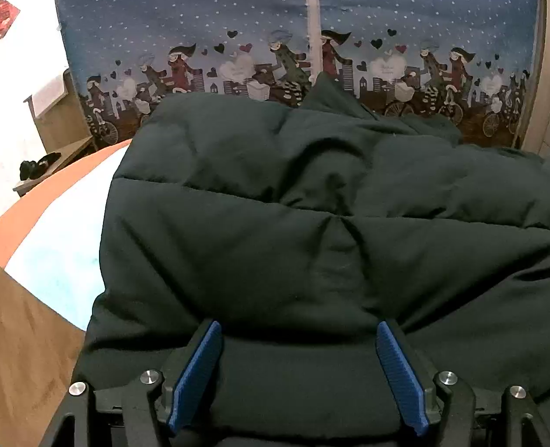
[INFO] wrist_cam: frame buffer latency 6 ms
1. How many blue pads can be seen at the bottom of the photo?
There are two blue pads.
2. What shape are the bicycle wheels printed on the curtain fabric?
The bicycle wheels are round.
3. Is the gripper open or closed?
The gripper is open.
4. Is point column 107, row 74 or is point column 437, row 295 the farther one from the camera?
Point column 107, row 74
5. nearer the camera? point column 414, row 86 or point column 244, row 342
Point column 244, row 342
6. I want to know how far the blue curtain at column 296, row 25 is from the camera.
460 mm
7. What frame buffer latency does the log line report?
The log line reports a latency of 6 ms.
